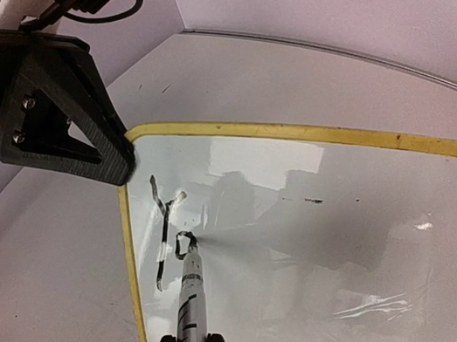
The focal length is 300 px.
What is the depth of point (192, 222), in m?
0.140
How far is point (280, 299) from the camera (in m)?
0.132
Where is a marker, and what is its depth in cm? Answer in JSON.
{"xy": [190, 290], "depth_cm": 11.1}
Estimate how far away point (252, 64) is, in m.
0.476
